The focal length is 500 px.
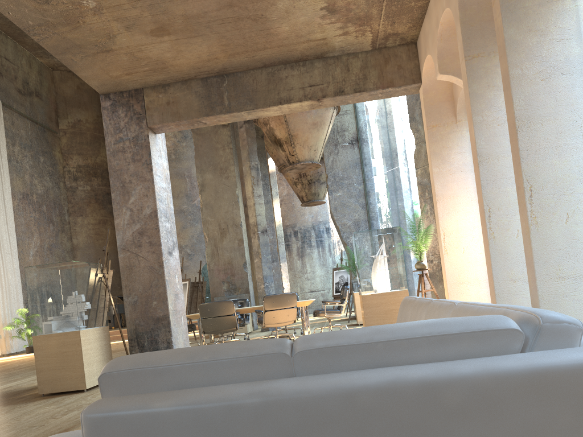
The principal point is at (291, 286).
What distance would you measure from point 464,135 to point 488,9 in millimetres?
2031

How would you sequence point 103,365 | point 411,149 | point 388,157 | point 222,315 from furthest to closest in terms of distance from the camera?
1. point 388,157
2. point 411,149
3. point 222,315
4. point 103,365

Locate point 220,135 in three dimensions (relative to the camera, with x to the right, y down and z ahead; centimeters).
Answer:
(-195, -413, 1374)

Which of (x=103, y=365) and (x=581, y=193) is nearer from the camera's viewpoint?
(x=581, y=193)

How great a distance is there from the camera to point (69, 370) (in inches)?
230

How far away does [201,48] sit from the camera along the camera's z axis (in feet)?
19.3

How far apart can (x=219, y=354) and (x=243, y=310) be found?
26.4 ft

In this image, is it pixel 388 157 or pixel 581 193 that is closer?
pixel 581 193

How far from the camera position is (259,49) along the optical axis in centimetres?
610

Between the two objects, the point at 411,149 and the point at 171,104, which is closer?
the point at 171,104

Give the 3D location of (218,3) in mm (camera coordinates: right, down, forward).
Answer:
(-740, -2858, 5061)

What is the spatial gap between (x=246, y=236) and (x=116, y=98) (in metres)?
7.50

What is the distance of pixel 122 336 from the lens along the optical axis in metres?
7.13

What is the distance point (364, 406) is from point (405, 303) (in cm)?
238

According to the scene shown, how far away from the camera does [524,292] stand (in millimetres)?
4454

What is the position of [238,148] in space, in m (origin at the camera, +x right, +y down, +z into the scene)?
(-2.28, -5.91, 21.44)

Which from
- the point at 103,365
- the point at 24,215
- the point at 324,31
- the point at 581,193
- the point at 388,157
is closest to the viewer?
the point at 581,193

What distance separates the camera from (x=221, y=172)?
13.7 m

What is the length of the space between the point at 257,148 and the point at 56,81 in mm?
12169

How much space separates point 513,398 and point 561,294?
9.12 ft

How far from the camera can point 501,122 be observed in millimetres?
4484

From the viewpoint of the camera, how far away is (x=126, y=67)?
6149 millimetres

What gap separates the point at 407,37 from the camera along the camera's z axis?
624 centimetres
